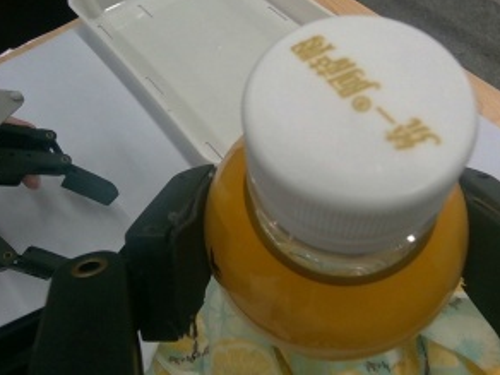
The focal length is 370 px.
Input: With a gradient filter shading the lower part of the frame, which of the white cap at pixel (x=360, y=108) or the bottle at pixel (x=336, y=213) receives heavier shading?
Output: The bottle
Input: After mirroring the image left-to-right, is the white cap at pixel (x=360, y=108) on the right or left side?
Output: Left
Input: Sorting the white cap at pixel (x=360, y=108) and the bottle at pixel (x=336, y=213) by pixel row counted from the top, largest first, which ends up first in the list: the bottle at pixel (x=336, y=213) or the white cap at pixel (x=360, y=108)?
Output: The bottle
